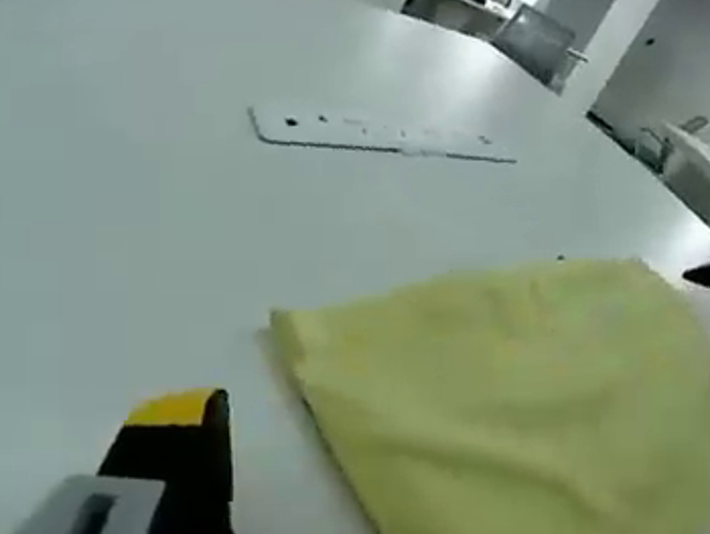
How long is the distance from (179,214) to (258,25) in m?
0.39

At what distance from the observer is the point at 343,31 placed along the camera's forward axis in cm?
59.0

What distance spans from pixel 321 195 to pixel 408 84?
29.7cm

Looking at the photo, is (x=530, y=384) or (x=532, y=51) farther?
(x=532, y=51)

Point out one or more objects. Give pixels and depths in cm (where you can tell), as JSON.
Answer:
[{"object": "flat white strip", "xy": [382, 132], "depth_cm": 37.6}, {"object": "pale yellow garment", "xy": [514, 409], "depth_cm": 19.6}, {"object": "white table", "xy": [27, 206]}]

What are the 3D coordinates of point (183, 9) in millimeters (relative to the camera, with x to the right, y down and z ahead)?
(-252, -319, 463)

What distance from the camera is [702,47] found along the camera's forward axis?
2.95 meters

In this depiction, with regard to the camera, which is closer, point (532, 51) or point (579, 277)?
point (579, 277)

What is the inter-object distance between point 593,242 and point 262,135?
1.037 ft

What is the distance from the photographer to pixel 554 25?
2.25 m

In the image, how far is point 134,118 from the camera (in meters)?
0.27

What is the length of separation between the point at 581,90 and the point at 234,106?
4.28 metres

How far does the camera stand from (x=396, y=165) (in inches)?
13.70

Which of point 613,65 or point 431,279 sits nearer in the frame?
point 431,279

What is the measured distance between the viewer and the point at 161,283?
19.5 cm

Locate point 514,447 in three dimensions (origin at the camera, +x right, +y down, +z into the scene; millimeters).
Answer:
(69, 88, 180)

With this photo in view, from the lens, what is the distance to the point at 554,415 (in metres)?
0.20

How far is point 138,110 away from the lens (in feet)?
0.93
